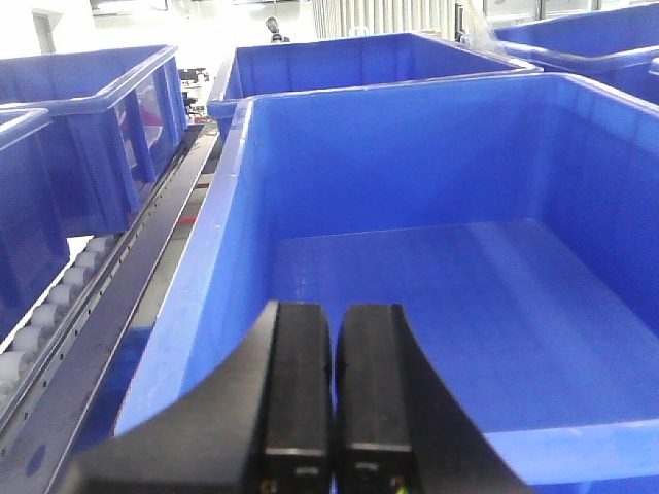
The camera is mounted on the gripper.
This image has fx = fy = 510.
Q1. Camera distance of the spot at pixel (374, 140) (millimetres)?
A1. Maybe 528 mm.

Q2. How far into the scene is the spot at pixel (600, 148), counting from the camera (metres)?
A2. It's 0.441 m away.

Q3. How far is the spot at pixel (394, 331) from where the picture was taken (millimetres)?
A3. Depth: 101 mm.

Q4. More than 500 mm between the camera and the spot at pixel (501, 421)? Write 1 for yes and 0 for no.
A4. 0

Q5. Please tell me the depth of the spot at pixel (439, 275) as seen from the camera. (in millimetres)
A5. The spot at pixel (439, 275) sits about 487 mm away.

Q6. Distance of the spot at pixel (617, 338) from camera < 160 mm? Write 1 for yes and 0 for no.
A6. 0

